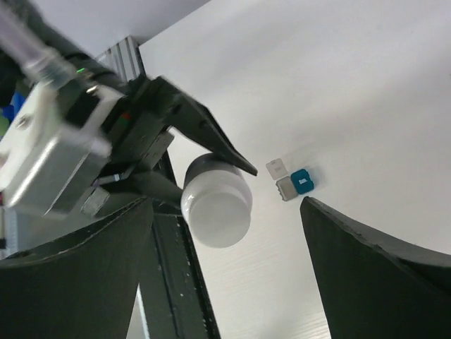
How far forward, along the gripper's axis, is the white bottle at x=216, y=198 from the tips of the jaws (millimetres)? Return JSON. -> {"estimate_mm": 13}
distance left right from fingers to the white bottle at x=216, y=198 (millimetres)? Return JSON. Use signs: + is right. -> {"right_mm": -6}
